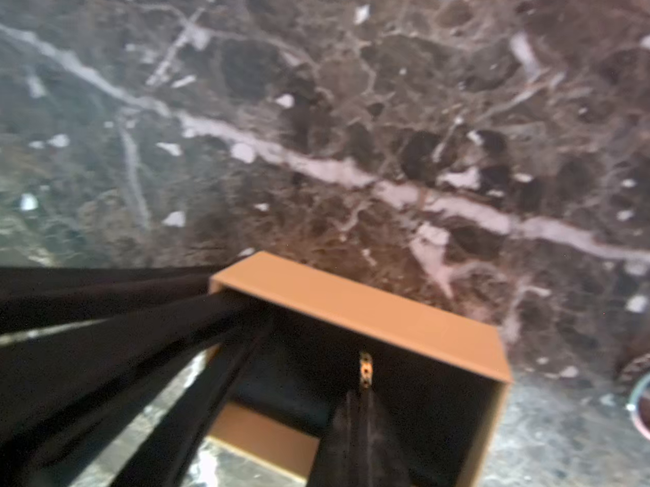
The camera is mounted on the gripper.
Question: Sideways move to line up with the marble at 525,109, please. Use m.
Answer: Right 0.044m.

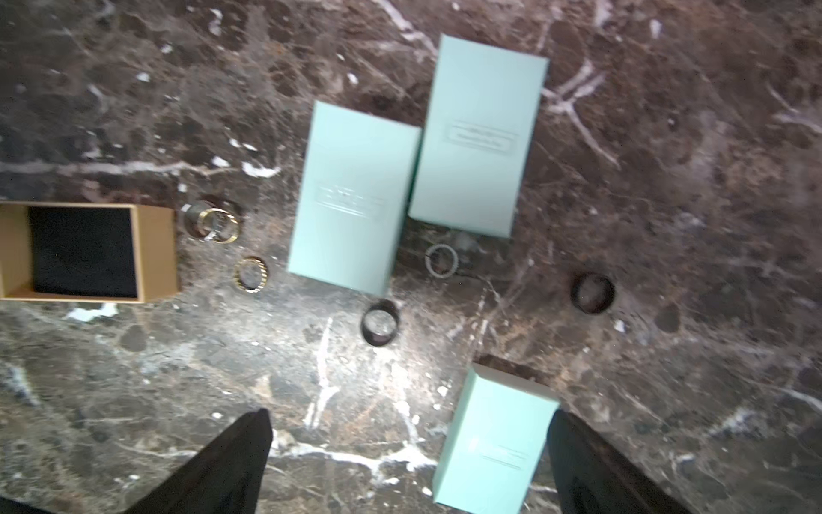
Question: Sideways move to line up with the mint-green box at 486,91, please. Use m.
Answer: Right 0.036m.

